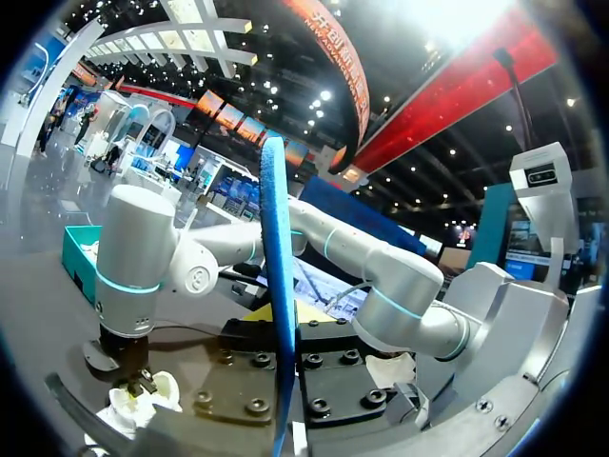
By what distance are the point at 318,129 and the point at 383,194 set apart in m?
3.459

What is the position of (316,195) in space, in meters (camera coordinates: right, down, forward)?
(0.210, -0.360, 2.238)

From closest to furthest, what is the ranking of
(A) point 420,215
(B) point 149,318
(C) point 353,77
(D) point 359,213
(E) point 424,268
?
(B) point 149,318
(E) point 424,268
(D) point 359,213
(C) point 353,77
(A) point 420,215

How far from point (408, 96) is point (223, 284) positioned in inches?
224.15

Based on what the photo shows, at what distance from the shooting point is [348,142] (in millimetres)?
5904

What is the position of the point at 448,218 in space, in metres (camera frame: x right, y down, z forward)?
(5.831, -0.357, 6.186)

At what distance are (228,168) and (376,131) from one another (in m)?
4.990

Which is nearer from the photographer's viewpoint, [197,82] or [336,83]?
[336,83]

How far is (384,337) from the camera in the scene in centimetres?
28.9

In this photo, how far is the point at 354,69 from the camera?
125.86 inches

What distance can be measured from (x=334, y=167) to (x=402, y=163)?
96.21 inches

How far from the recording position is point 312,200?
7.337 ft

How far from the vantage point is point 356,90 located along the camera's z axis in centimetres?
378.6

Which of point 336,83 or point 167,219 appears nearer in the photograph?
point 167,219

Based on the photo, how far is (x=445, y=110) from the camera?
2887mm

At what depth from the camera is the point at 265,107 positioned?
634.6 cm

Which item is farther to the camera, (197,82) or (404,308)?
(197,82)

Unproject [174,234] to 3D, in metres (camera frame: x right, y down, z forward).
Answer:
(-0.159, 0.009, 0.226)

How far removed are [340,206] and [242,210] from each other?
16.649ft

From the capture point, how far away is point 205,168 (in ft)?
20.964

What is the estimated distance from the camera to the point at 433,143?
4.487 meters

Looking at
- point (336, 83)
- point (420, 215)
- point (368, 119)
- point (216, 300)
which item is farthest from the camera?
point (420, 215)

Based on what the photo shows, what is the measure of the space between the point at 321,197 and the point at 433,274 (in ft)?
6.593
